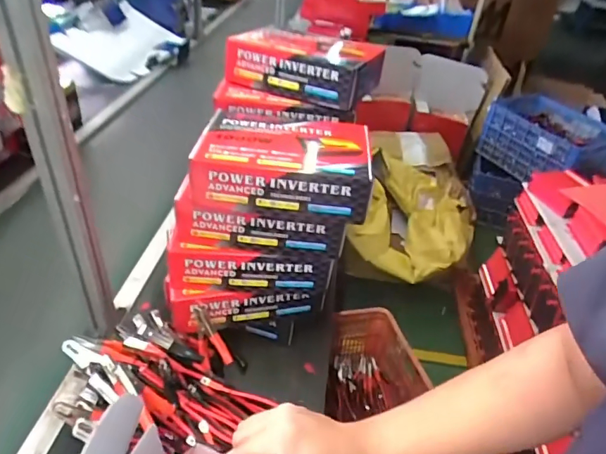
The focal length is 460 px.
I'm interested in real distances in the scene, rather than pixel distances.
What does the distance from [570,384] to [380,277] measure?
1.723 meters

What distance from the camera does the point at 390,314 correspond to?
5.163 feet

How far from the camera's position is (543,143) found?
2.144 m

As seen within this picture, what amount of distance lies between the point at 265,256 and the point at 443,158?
211.5 centimetres

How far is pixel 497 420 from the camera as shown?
1.345 ft

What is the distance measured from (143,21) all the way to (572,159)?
7.279 ft

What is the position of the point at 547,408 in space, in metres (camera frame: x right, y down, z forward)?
(0.212, 0.158, 0.401)

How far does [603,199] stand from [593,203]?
2.9 centimetres

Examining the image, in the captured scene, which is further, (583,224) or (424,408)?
(583,224)

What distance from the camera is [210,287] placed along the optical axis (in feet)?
2.505

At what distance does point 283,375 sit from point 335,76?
0.555 meters

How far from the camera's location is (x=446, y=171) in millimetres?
2546

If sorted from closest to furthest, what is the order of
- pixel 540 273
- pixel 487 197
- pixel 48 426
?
1. pixel 48 426
2. pixel 540 273
3. pixel 487 197

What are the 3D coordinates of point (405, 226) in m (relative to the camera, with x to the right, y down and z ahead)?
(0.484, -0.002, 2.184)

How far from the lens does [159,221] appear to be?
75.02 inches

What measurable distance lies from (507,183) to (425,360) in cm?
120.6

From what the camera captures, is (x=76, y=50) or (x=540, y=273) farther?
(x=76, y=50)

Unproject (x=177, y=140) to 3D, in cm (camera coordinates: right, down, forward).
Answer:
(-48.1, -32.9, 175.3)

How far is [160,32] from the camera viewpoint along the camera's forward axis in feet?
8.152

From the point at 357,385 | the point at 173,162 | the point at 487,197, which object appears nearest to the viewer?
the point at 357,385

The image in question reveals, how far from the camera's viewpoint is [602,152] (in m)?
2.053

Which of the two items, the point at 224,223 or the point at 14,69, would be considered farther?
the point at 224,223

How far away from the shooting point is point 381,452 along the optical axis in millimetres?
409
